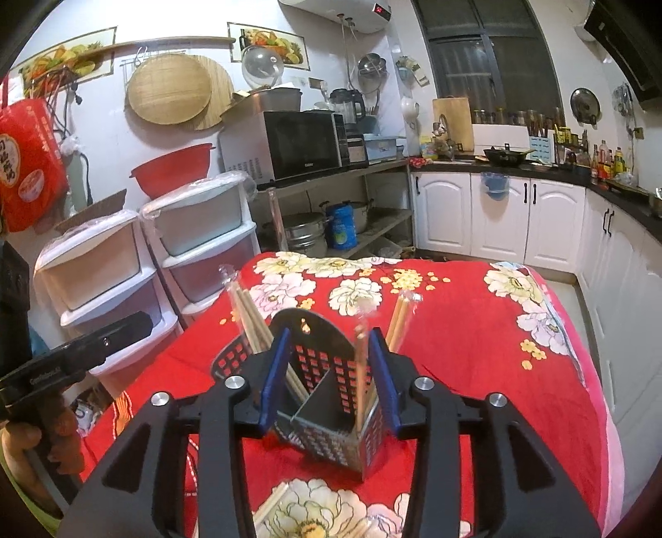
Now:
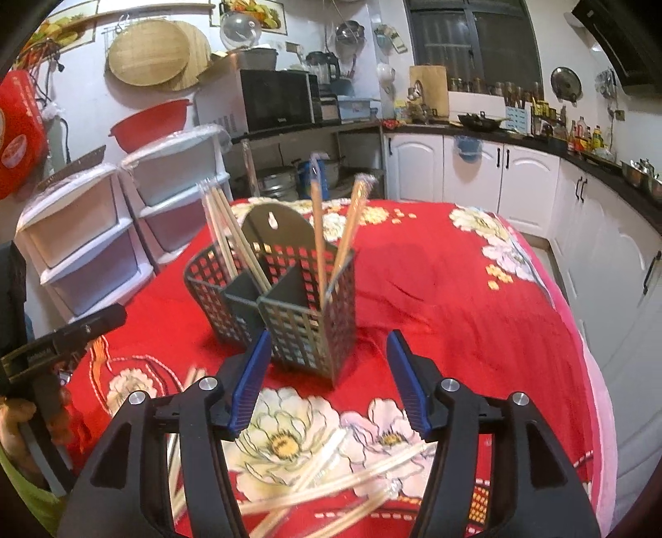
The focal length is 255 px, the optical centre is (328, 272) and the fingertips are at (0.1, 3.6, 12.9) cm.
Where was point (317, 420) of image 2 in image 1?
[345, 510]
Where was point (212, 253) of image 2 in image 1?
[239, 346]
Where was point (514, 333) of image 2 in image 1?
[543, 422]
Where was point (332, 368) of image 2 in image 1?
[363, 465]
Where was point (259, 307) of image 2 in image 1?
[293, 422]
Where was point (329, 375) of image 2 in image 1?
[359, 470]
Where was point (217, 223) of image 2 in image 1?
[244, 316]
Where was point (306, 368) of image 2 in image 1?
[337, 463]
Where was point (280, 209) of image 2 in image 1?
[313, 316]
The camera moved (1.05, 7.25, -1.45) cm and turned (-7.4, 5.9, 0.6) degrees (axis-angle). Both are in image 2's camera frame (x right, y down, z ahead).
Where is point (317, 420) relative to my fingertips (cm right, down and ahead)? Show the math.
Match in image 1: (345, 510)
Lens distortion: too large to triangulate
Estimated depth ≈ 21.0 cm
Right of the camera ≈ -1.0 cm
Down from the camera ≈ 13.9 cm
From the fingertips = (right, down, depth) - fingertips = (-1.0, 13.9, 21.0) - (0.1, 3.6, 12.9) = (-1.1, 10.3, 8.1) cm
If I closed now, would that point be between the fingertips? no
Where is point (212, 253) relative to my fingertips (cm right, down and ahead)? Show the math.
Match in image 1: (239, 346)
Lens distortion: too large to triangulate
Estimated depth ≈ 28.8 cm
Right of the camera ≈ -14.2 cm
Down from the camera ≈ -2.3 cm
From the fingertips = (right, down, depth) - fingertips = (-14.2, -2.3, 28.8) - (0.1, 3.6, 12.9) = (-14.3, -5.9, 15.9) cm
If I closed now, would that point be between the fingertips? no
